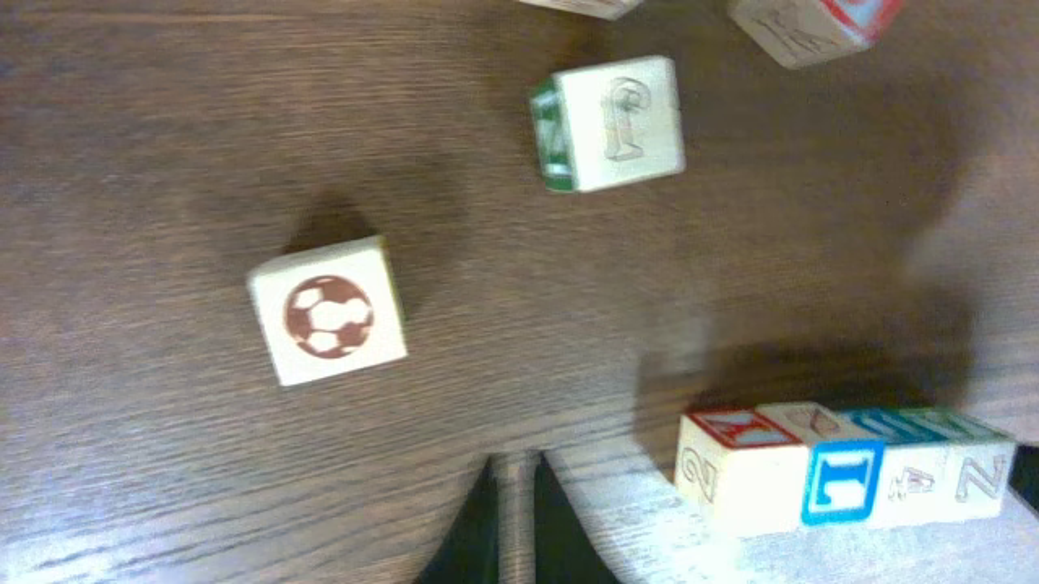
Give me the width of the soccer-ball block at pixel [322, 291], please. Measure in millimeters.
32 mm
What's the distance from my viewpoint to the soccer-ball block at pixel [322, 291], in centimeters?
12.8 cm
